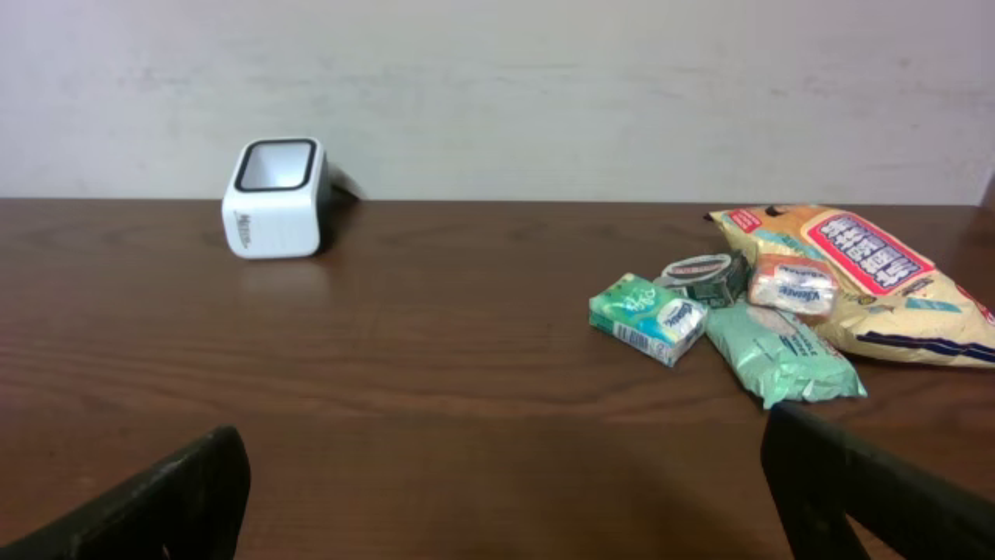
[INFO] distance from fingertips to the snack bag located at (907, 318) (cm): 36
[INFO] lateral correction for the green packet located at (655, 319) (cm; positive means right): +12
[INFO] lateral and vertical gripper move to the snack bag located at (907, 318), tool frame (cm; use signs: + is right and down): (+27, +9)
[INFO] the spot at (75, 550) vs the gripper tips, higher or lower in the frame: lower
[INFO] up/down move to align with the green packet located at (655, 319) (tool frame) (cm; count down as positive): +11
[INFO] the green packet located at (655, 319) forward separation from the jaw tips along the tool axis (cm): 25
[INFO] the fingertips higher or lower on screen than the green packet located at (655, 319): lower
